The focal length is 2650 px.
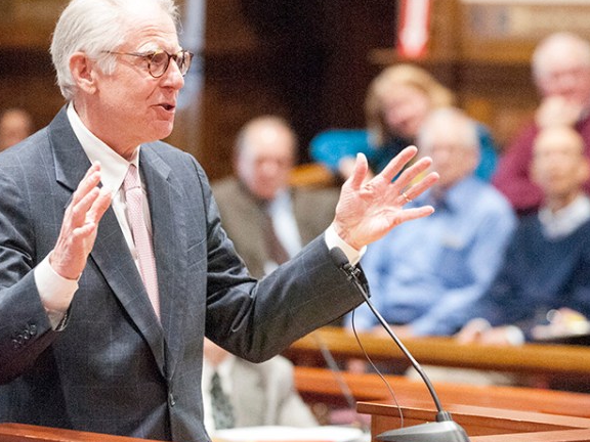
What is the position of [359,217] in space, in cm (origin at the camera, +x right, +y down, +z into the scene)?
(11, -1, 447)

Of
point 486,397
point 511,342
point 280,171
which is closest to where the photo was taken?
point 486,397

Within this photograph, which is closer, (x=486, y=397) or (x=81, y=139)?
(x=81, y=139)

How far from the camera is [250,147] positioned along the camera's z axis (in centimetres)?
1209

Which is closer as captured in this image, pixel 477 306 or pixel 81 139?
pixel 81 139

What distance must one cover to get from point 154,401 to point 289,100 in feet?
47.5

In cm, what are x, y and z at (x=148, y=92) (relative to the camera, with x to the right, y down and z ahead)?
(-25, -22, 446)

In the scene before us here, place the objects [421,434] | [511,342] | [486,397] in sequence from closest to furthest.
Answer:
[421,434] < [486,397] < [511,342]

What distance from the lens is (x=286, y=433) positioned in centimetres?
697

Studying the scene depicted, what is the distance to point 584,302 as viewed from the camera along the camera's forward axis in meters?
10.2

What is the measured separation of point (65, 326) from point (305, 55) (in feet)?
49.1

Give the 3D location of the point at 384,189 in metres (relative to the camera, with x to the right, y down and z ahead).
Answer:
(0.15, -0.05, 4.46)

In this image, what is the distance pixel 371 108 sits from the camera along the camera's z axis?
40.2 ft

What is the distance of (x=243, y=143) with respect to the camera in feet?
40.1

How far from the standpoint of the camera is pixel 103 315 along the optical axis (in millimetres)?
4365

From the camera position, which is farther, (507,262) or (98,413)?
(507,262)

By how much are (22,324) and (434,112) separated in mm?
7710

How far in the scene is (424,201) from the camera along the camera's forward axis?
36.5 ft

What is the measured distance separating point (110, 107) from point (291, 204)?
299 inches

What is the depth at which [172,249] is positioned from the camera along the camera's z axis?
461 cm

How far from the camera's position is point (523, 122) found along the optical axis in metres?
14.7

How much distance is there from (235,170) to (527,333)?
7.98m

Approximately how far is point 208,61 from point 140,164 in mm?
12822
